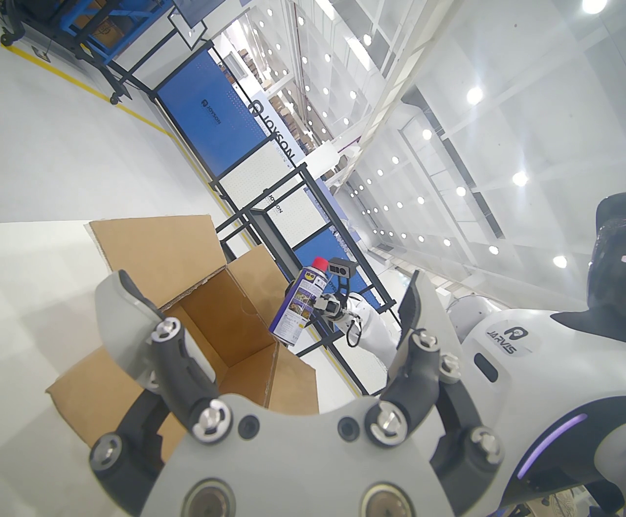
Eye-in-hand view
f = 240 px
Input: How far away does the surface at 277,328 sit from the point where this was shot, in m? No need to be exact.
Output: approximately 0.5 m
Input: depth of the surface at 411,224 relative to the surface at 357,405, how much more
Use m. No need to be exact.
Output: approximately 6.5 m
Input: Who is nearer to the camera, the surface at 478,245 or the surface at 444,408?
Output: the surface at 444,408
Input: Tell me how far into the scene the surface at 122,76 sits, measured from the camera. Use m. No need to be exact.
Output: approximately 2.5 m
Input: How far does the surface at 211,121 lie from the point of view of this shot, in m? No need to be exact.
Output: approximately 3.0 m
